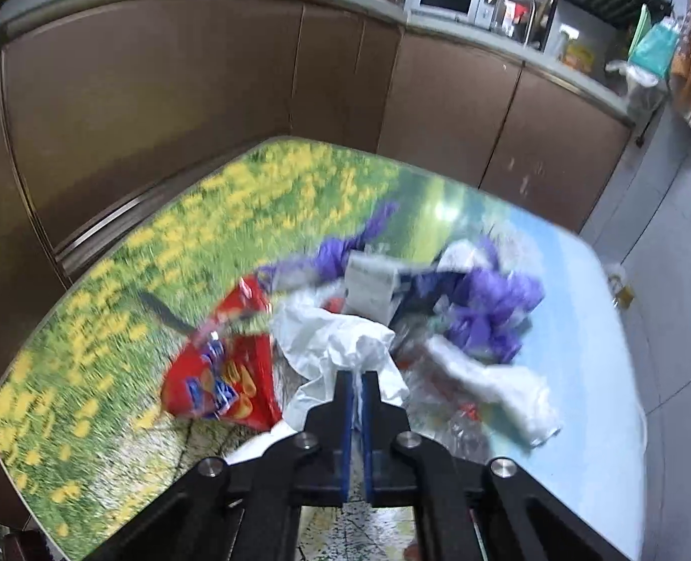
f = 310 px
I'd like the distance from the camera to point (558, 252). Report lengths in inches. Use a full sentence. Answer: Seen from the camera, point (558, 252) lies at a depth of 14.1 inches.
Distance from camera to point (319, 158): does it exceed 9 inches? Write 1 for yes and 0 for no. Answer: 1
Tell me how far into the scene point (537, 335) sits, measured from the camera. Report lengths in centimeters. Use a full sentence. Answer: The distance between the lens and point (537, 335) is 24.6 centimeters.
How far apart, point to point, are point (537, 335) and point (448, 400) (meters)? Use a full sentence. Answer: The distance from point (537, 335) to point (448, 400) is 0.143 meters.
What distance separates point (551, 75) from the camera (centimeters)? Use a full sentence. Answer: The z-distance from the camera to point (551, 75) is 68.6 centimeters.
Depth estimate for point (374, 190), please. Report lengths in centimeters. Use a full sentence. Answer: From the viewpoint of this photo, point (374, 190) is 39.0 centimeters away.
